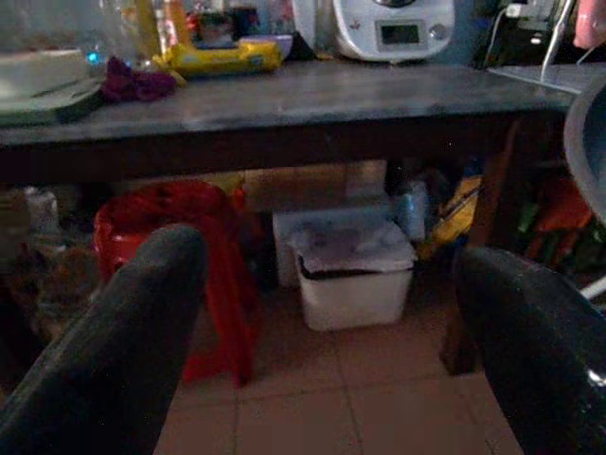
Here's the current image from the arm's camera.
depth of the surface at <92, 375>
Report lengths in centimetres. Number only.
5.6

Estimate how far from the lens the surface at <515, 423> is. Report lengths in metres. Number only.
0.074

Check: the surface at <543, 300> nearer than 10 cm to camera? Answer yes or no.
Yes

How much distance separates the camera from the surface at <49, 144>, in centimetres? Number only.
51.5

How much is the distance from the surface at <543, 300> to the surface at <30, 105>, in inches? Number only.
26.0

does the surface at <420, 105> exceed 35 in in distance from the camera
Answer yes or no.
No

